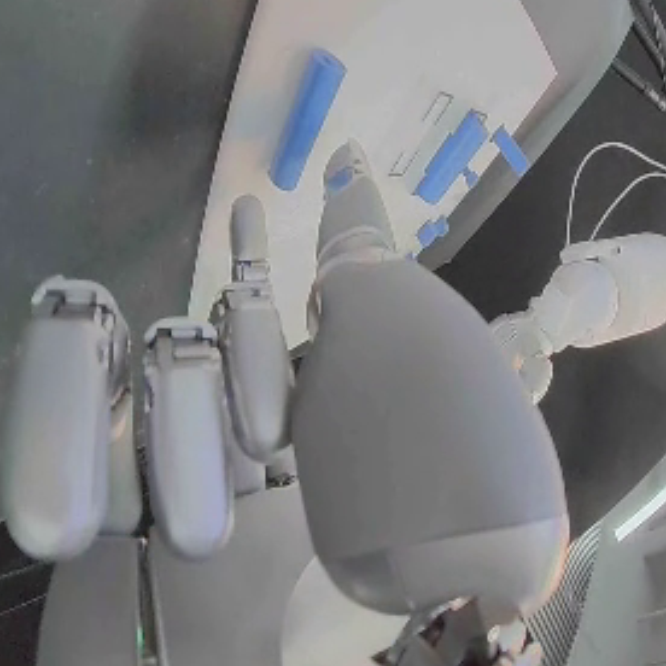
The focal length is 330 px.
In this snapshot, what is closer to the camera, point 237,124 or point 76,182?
point 76,182

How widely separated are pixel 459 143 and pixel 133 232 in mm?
197

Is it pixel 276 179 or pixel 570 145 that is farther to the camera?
pixel 570 145

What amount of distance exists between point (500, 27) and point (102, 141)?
0.740 ft

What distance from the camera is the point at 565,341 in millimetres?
361

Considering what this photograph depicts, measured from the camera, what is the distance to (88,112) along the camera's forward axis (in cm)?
7.0

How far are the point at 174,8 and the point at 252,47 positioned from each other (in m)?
0.03

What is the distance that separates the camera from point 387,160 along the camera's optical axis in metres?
0.19

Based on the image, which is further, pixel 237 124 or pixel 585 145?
pixel 585 145

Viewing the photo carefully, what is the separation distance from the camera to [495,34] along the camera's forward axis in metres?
0.16

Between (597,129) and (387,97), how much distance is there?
0.75 meters

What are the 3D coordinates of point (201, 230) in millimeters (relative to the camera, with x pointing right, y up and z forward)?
(-64, 39, 147)

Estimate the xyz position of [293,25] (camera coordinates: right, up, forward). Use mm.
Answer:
(-13, 83, 90)

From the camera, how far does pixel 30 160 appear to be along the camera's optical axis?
6.5cm

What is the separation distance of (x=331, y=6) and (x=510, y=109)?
268mm

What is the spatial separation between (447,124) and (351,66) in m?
0.09

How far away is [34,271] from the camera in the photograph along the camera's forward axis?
9.3 cm

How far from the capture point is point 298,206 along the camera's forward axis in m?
0.18

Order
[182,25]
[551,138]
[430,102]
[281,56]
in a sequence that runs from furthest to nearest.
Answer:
1. [551,138]
2. [430,102]
3. [281,56]
4. [182,25]

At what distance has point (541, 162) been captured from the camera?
652mm

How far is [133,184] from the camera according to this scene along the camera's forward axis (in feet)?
0.34

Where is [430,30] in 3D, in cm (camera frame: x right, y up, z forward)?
(5.0, 11.7, 12.8)

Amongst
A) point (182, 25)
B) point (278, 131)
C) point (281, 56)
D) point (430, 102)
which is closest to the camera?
point (182, 25)
